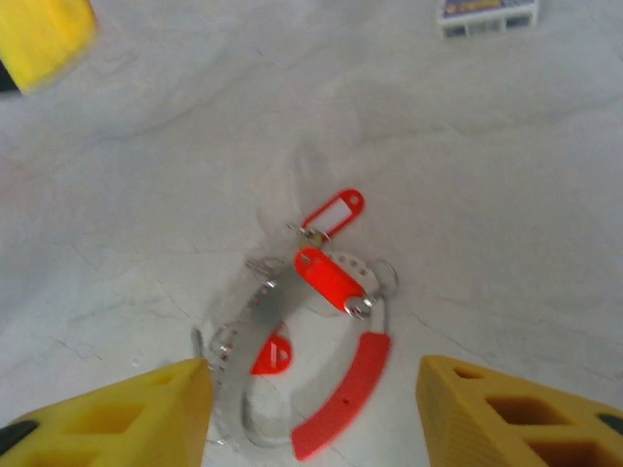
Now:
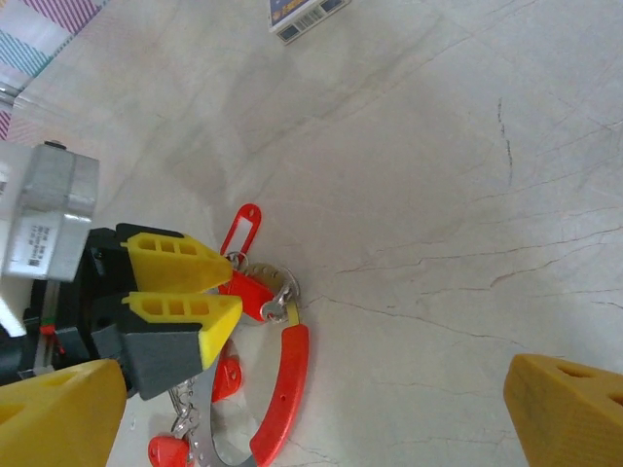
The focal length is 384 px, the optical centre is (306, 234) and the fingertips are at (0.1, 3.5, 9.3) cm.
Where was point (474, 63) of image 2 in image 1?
out of view
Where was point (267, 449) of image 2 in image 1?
[308, 446]
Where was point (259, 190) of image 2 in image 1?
[366, 179]
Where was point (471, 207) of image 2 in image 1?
[616, 290]
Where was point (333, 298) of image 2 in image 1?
[425, 321]
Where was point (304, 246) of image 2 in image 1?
[405, 256]
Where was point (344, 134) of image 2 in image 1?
[486, 162]
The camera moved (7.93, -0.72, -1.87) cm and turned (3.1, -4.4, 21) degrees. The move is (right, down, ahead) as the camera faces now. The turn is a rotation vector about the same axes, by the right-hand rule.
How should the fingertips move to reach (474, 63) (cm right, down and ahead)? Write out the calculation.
Match in image 1: out of view, so can't triangulate
Estimated depth ≈ 19.7 cm
Right of the camera ≈ 8.7 cm
Down from the camera ≈ -8.9 cm
From the fingertips = (right, down, depth) - fingertips = (8.7, -8.9, 19.7) - (0.1, 3.5, 9.3) = (8.6, -12.4, 10.4) cm
If I closed now, would that point be between the fingertips? no
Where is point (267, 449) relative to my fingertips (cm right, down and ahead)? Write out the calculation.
Match in image 1: (308, 446)
Lens distortion: small
Corrected for the turn = (308, 446) rotated by (-3.1, 4.4, -21) degrees = (421, 455)
Shift in x = 421 - 267 = 154 px
Pixels from centre = 421 - 306 = 115 px
Depth = (focal length · move right - pixels from centre · move ahead) / shift = (384 · 7.93 - 115 · (-1.87)) / 154 = (3045.12 - (-215.05)) / 154 = 3260.17 / 154 = 21.2 cm
Right of the camera = (x - centre x) · depth / focal length = (267 - 306) · 21.2 / 384 = -2.2 cm
Down from the camera = (y - centre y) · depth / focal length = (449 - 234) · 21.2 / 384 = 11.9 cm
From the fingertips = (right, down, depth) - fingertips = (-2.2, 11.9, 21.2) - (0.1, 3.5, 9.3) = (-2.3, 8.4, 11.9) cm
If I closed now, would that point be between the fingertips? no
